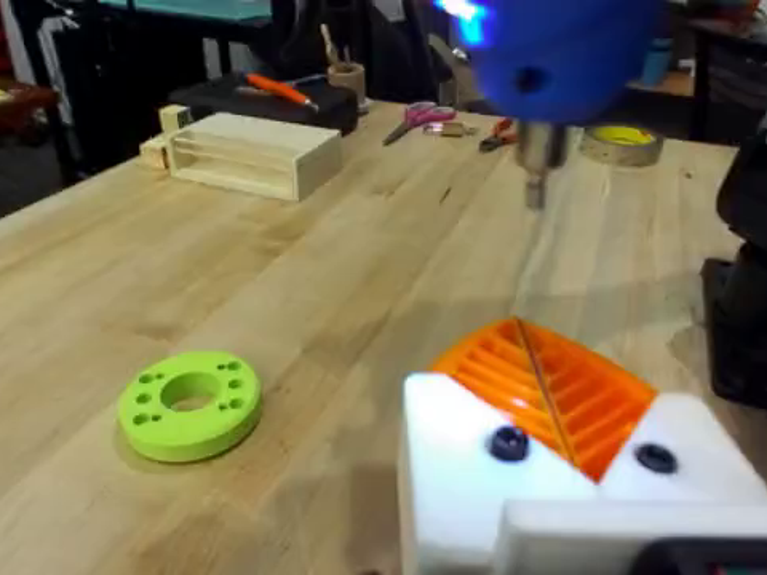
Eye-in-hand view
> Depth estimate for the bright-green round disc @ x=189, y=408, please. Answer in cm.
38.8 centimeters.
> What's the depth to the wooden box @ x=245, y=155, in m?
0.688 meters.
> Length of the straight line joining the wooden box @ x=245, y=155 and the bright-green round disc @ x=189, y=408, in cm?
38.5 centimeters.
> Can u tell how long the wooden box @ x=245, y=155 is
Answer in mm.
214 millimeters.
